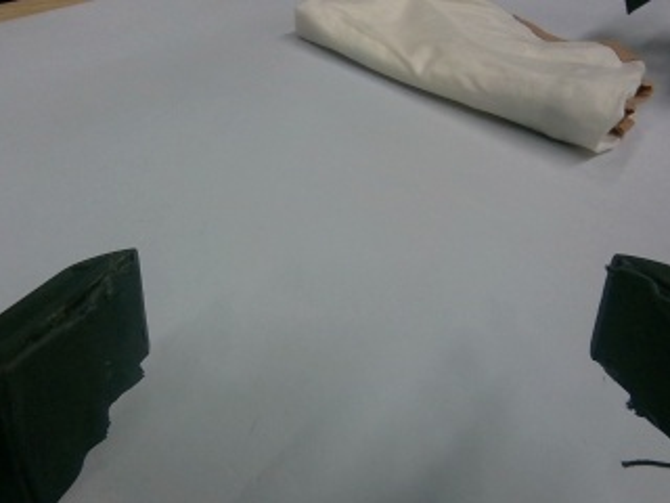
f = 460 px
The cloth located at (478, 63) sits 269 millimetres from the camera.
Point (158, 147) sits 225 millimetres from the camera.
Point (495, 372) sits 152 millimetres from the camera.
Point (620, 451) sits 137 millimetres from the camera.
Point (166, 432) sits 131 millimetres from the camera.
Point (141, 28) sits 328 millimetres from the camera.
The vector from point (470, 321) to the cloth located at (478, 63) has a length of 174 millimetres.
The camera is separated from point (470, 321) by 165 millimetres.
